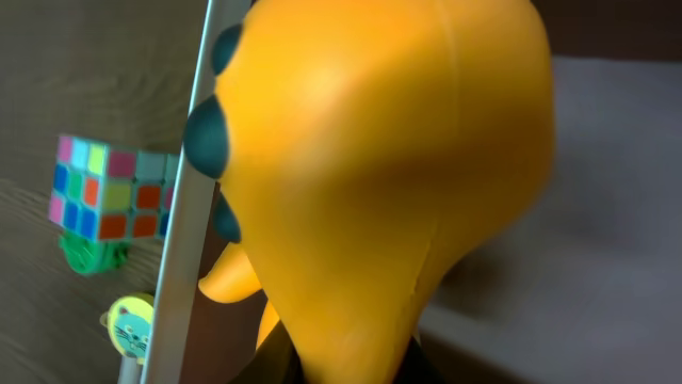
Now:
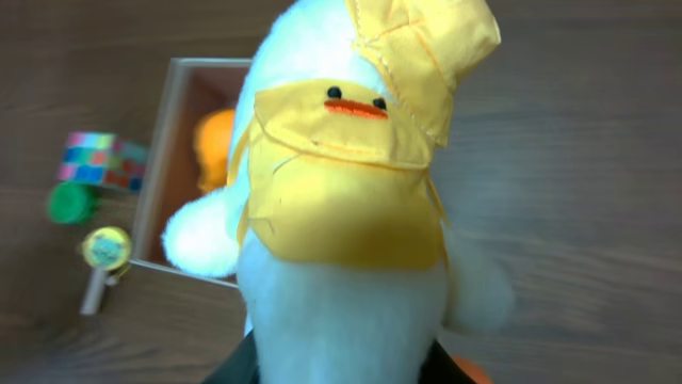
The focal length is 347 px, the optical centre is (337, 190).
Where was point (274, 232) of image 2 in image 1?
moved
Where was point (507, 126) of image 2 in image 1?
out of view
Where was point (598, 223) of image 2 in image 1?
out of view
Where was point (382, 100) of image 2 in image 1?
moved
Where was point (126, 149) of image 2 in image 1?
[139, 164]
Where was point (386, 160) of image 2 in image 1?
moved
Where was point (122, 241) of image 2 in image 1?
[154, 323]
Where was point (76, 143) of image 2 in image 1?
[62, 158]
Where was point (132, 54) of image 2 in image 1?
out of view
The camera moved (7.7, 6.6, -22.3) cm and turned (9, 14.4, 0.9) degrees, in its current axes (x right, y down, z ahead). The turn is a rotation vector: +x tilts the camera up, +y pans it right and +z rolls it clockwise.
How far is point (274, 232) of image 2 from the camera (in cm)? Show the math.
In image 1: it moved, so can't triangulate
Depth ≈ 7.0 cm
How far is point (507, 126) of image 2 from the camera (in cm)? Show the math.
In image 1: out of view, so can't triangulate
Depth ≈ 32.4 cm
